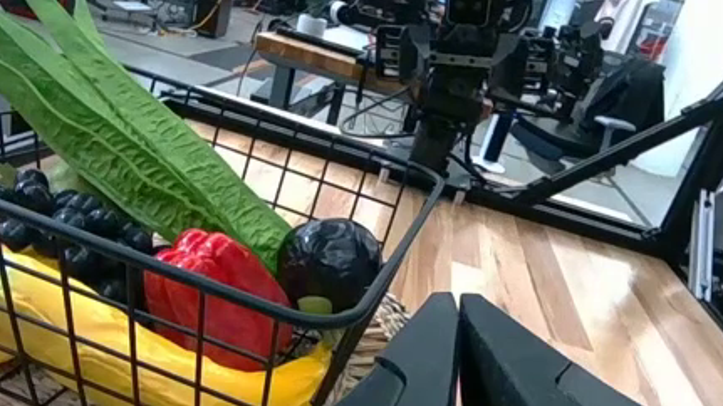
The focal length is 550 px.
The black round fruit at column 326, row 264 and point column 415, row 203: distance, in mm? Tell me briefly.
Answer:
398 mm
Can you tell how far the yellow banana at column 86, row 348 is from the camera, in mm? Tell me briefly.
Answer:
Around 262 mm.
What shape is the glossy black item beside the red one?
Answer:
It is rounded, almost like a ball.
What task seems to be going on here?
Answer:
Handling produce in a basket
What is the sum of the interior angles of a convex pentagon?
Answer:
The interior angles of a convex pentagon add up to 540 degrees.
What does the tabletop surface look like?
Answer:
It is a light wood-grain surface with plank-like strips.
